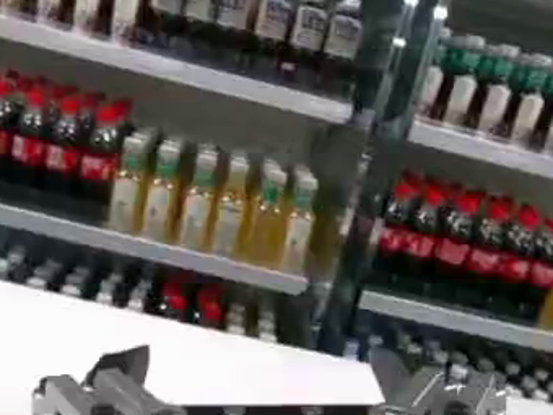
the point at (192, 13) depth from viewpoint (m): 1.07
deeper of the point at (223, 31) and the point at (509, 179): point at (509, 179)
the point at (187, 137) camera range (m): 1.35
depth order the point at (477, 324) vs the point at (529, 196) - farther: point at (529, 196)
